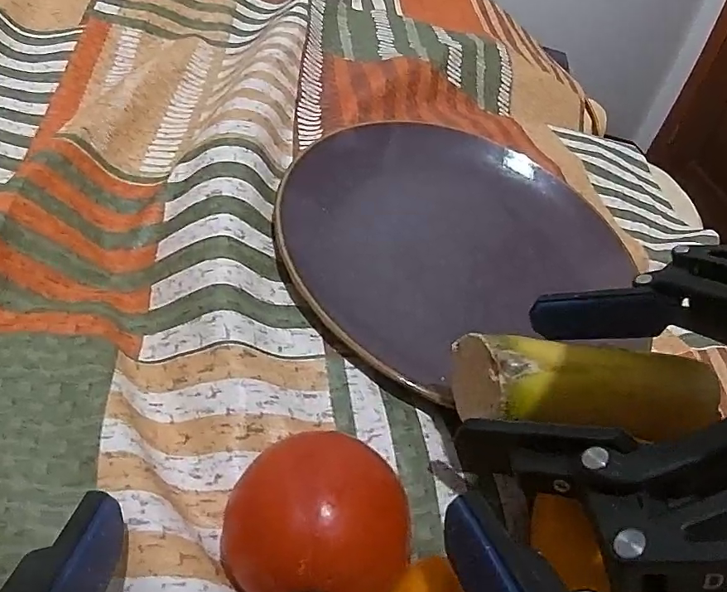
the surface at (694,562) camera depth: 2.9 inches
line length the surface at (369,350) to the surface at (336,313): 0.8 inches
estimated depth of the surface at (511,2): 54.2 inches
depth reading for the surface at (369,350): 7.0 inches
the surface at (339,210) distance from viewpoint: 9.2 inches
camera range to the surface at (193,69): 12.7 inches
